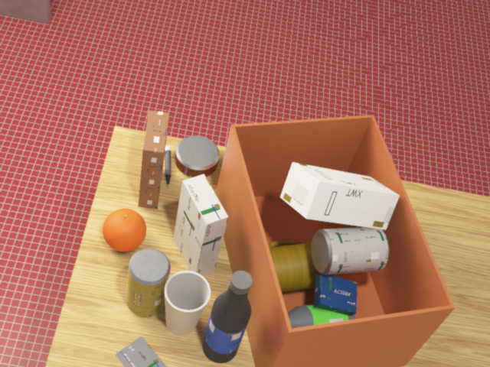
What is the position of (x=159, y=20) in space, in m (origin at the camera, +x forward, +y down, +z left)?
(2.864, -0.637, 0.333)

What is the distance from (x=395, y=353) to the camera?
119.8 cm

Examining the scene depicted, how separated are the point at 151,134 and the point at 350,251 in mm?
389

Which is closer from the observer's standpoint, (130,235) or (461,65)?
(130,235)

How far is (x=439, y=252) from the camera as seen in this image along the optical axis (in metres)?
1.416

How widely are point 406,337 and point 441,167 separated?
1.595 m

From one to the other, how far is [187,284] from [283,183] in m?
0.311

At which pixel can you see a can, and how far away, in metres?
[147, 282], 1.141 metres

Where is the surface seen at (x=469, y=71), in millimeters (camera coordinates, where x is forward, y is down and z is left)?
(2982, -455, -912)

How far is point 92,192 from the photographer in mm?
2340

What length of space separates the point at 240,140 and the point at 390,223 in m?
0.294

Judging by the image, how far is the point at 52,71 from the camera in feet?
8.583

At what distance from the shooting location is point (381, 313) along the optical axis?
1.313 metres

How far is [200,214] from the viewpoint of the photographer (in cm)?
116.4

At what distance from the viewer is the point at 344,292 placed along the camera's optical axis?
121.0 centimetres

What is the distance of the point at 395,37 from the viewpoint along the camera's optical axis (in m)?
3.031

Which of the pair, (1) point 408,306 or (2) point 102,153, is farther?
(2) point 102,153

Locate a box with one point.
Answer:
[335,294]

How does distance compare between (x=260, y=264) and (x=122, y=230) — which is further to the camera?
(x=122, y=230)
